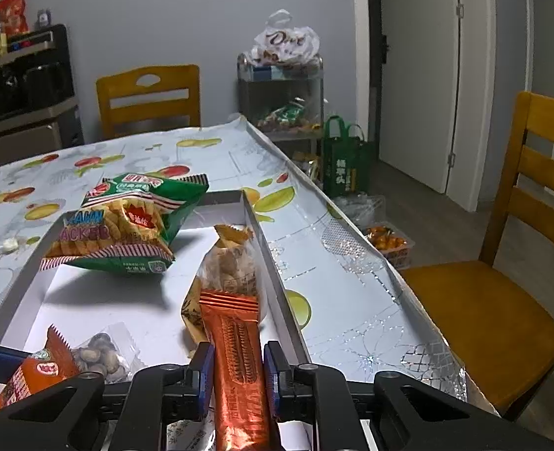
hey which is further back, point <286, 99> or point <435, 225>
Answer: Point <435, 225>.
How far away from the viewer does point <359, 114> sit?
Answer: Approx. 177cm.
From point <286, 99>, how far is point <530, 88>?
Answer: Approx. 169cm.
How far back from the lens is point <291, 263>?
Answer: Approx. 30cm.
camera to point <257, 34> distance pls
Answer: Approx. 148cm.
